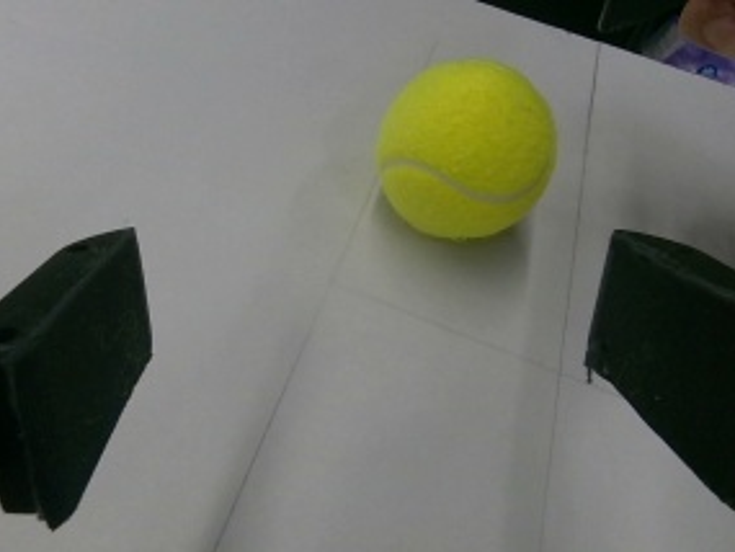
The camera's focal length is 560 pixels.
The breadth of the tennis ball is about 0.062 metres.
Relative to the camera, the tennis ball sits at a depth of 0.185 metres.
